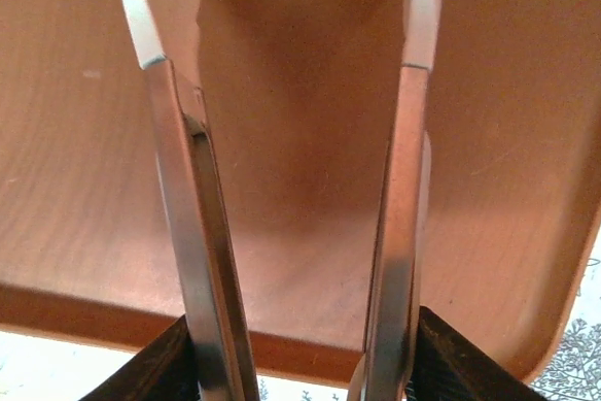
- Am I to the right of the brown board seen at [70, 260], meaning I should slide left?
- Yes.
- How far does the arm still need to advance before the fingertips are even with the brown board?
- 4.1 cm forward.
